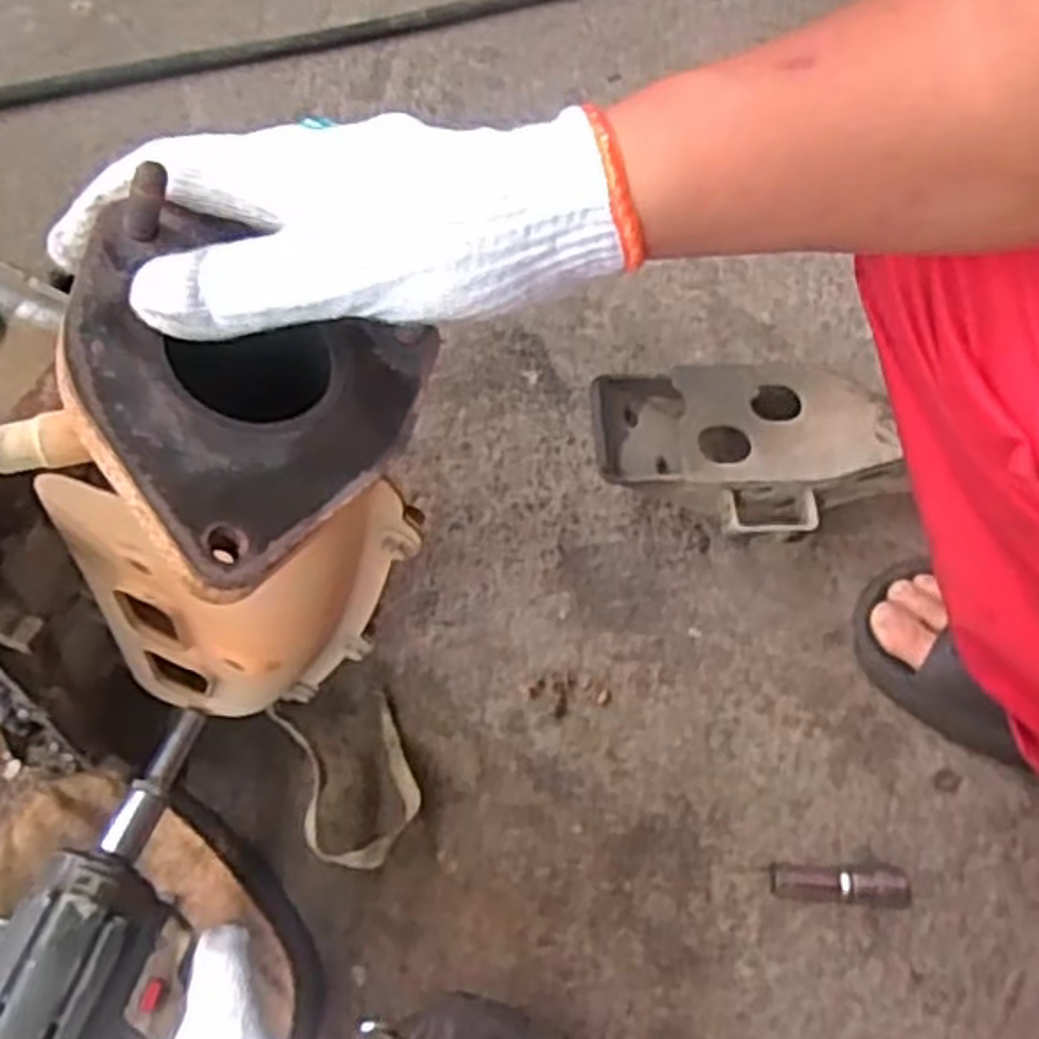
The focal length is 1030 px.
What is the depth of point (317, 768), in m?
0.58
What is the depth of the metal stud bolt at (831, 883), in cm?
62.6
